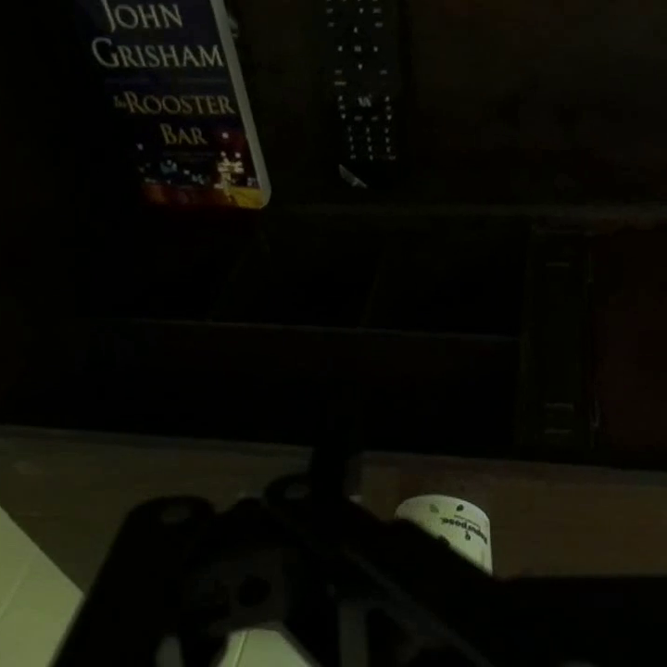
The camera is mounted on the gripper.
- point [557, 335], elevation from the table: 12.4cm
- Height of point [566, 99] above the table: 0.0cm
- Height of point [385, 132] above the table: 2.6cm
